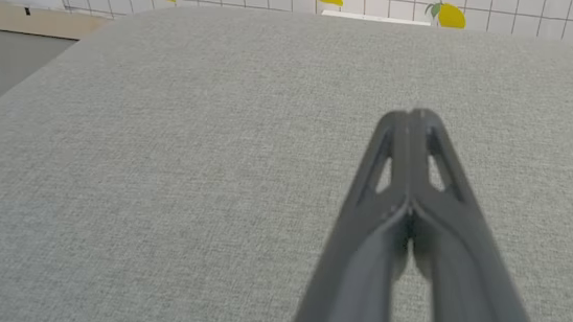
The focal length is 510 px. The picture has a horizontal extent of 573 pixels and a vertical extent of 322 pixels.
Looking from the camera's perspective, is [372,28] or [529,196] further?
[372,28]

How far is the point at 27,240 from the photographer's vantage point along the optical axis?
0.919 feet

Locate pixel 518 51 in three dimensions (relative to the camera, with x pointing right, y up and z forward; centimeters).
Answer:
(19.1, 9.0, 39.2)

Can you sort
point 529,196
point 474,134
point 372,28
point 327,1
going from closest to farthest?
point 529,196
point 474,134
point 372,28
point 327,1

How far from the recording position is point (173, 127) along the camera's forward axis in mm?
337

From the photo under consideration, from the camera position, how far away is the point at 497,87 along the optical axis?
34.8cm

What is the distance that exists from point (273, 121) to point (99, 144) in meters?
0.103

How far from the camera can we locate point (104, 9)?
1.119 m

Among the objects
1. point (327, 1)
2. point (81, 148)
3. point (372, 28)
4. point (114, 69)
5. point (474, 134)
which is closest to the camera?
point (474, 134)

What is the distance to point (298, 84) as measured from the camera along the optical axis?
14.34 inches

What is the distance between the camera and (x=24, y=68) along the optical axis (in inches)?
43.59

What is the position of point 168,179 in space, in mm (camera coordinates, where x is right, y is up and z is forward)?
(-63, -8, 301)

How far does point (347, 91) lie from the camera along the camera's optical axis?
0.353m

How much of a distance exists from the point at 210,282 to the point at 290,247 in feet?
0.125

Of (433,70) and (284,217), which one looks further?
(433,70)

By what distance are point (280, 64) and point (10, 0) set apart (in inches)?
40.02

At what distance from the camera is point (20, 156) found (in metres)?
0.336

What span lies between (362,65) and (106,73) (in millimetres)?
192

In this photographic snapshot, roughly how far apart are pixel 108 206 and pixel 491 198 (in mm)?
201

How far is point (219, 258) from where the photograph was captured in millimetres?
256

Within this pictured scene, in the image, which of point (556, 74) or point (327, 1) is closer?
point (556, 74)

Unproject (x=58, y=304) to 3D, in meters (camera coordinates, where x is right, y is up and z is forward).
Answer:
(-0.096, -0.060, 0.250)

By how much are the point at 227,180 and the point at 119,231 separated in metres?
0.057
